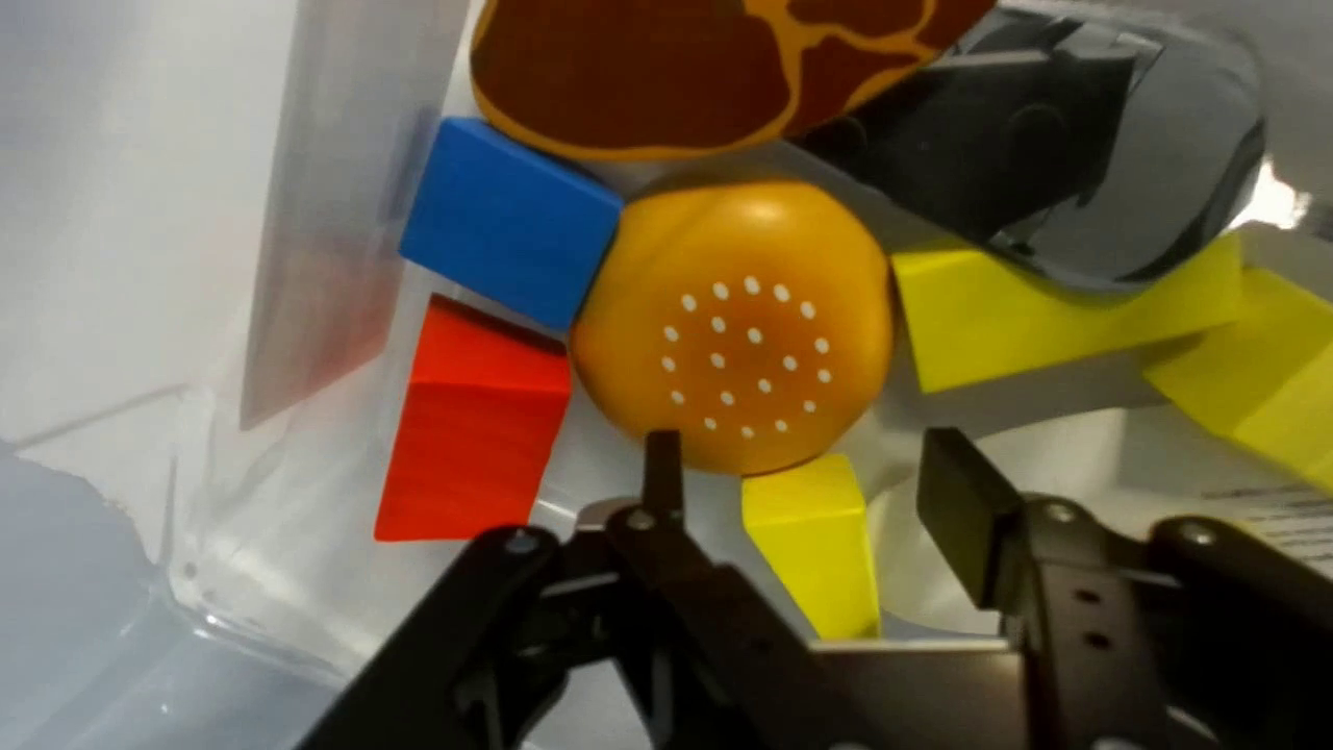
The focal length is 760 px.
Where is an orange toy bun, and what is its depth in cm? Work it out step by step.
Location: (740, 314)
Opposite edges: (605, 261), (883, 384)
Size in the image = sqrt((883 - 605)**2 + (384 - 261)**2) = 304 px
Real size ~ 6.3 cm
Distance = focal length * real size / size in the image = 760 * 6.3 / 304 = 15.8 cm
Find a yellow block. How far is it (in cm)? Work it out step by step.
Location: (820, 552)
Opposite edges: (772, 568), (870, 540)
Size in the image = sqrt((870 - 772)**2 + (568 - 540)**2) = 102 px
Real size ~ 2.2 cm
Distance = focal length * real size / size in the image = 760 * 2.2 / 102 = 16.4 cm
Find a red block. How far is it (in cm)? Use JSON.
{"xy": [470, 439], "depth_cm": 16.5}
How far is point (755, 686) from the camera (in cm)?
7.9
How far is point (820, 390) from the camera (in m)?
0.16
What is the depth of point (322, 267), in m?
0.14
